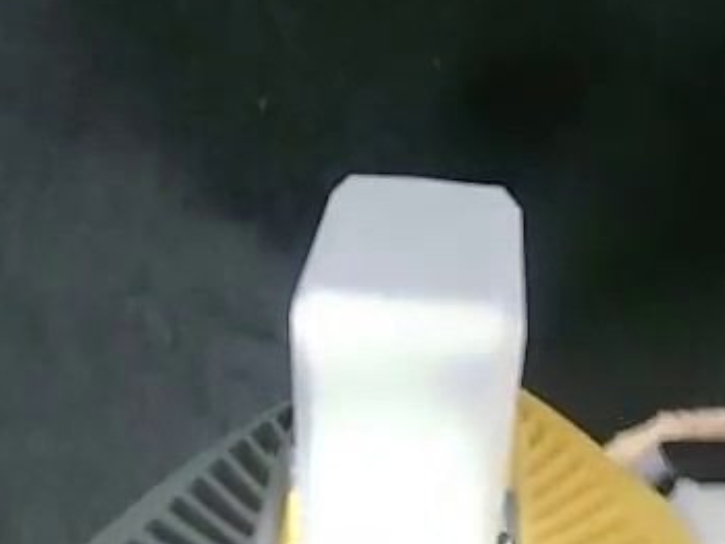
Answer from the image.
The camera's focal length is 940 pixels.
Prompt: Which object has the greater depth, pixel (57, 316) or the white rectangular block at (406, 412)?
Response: pixel (57, 316)

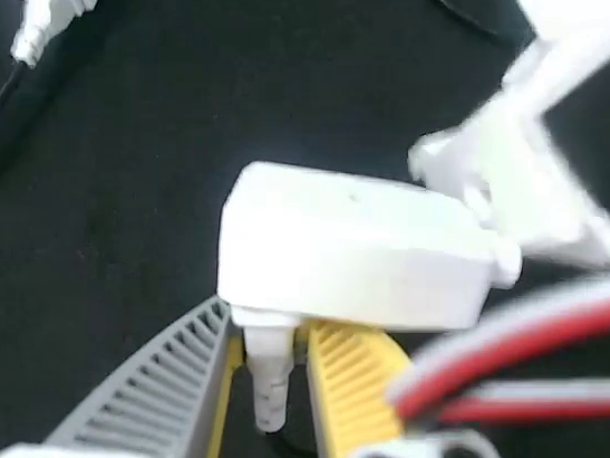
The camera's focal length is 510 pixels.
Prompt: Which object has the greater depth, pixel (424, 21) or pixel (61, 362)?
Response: pixel (424, 21)

